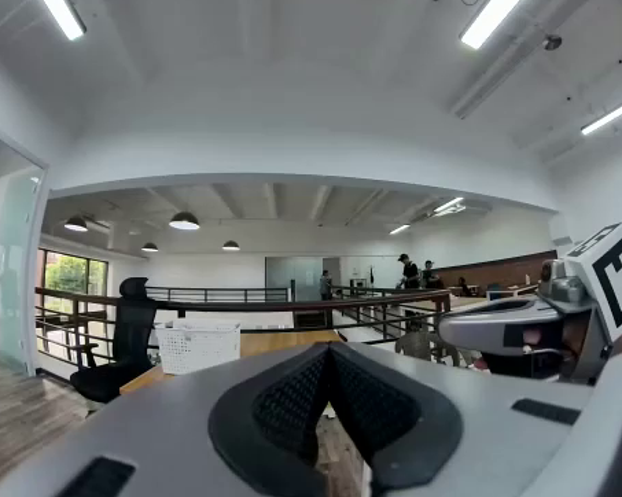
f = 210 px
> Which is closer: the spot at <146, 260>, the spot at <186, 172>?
the spot at <186, 172>
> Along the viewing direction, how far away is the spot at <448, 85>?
around 6.7 feet
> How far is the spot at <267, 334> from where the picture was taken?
around 5.1 feet
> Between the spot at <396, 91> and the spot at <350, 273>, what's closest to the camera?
the spot at <396, 91>
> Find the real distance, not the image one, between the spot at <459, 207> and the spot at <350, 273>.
around 12.8 feet
